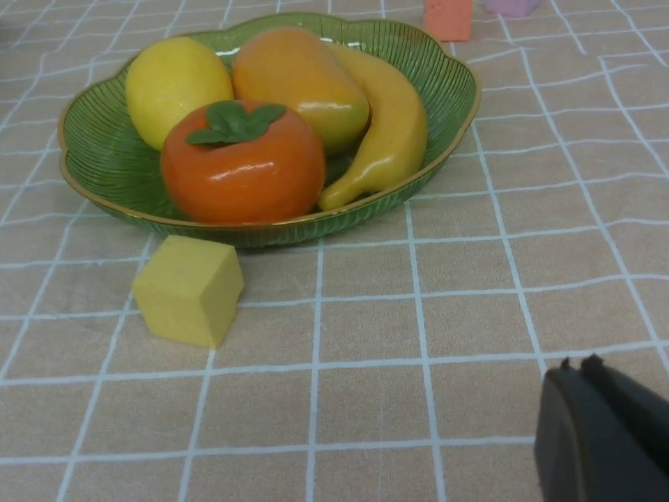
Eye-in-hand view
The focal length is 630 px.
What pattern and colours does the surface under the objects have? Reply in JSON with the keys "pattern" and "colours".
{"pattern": "grid", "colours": ["beige", "white"]}
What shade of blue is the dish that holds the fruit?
It's green, not blue.
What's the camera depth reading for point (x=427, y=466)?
Roughly 23.8 cm from the viewpoint.
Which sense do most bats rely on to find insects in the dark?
Most insect-eating bats use hearing, listening for the echoes of their own calls.
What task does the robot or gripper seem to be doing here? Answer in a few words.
Probably picking or placing tabletop objects
